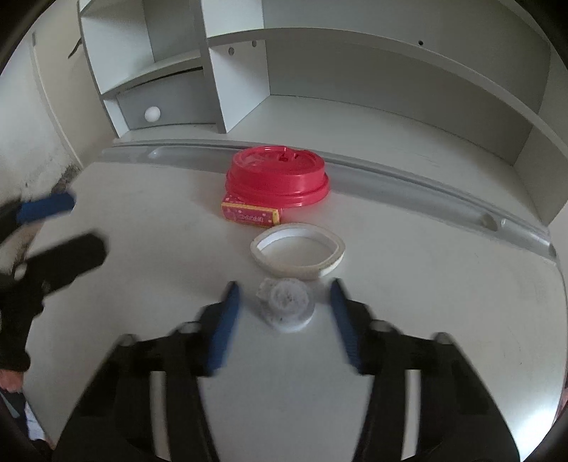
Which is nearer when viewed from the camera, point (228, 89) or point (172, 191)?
point (172, 191)

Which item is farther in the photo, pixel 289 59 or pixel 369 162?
pixel 289 59

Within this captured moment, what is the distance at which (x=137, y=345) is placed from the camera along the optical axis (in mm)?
62

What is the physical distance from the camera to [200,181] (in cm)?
19.1

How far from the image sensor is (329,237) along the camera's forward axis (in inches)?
5.73

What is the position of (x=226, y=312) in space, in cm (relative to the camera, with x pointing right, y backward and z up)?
(-2.6, -8.9, -3.4)

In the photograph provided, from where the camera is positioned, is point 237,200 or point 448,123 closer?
point 237,200

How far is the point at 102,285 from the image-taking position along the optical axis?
13.1 cm

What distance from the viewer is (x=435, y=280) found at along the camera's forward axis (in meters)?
0.12

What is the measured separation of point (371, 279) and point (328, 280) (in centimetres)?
2.8

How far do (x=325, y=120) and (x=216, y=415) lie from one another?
31.0cm

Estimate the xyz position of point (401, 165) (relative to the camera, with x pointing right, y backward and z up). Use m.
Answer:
(0.120, -0.196, 0.071)

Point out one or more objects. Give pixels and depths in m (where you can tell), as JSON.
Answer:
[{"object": "white tape ring", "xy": [298, 271]}, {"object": "grey grooved rail", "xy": [390, 177], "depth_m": 0.185}, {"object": "white desk", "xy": [444, 301], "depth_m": 0.115}, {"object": "small clear crumpled cup", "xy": [285, 301]}, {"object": "red plastic lid", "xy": [277, 174], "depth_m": 0.140}]

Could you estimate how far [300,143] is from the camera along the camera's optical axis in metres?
0.22

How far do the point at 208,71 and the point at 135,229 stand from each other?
177 mm

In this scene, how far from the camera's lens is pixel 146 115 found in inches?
9.40

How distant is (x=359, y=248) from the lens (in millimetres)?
144
